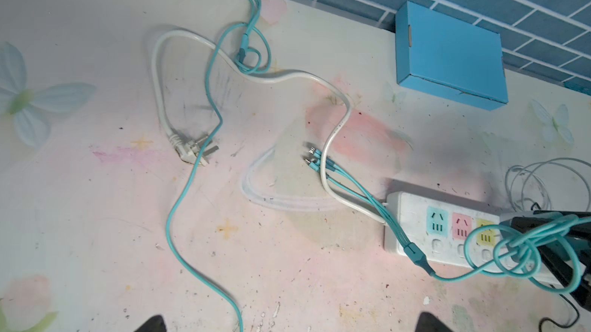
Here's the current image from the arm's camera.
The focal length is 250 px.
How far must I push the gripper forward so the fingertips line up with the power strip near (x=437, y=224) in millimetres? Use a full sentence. Ignoring sideways offset, the power strip near (x=437, y=224) is ahead of the fingertips along the tool axis by 209 mm.
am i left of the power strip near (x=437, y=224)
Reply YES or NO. YES.
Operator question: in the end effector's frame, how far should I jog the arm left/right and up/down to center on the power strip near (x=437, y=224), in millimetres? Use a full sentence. The alignment correction needed for the power strip near (x=437, y=224) in the gripper frame is 196 mm to the right and 120 mm down.
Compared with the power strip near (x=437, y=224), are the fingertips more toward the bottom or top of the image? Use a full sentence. The fingertips are closer to the bottom edge than the power strip near (x=437, y=224).
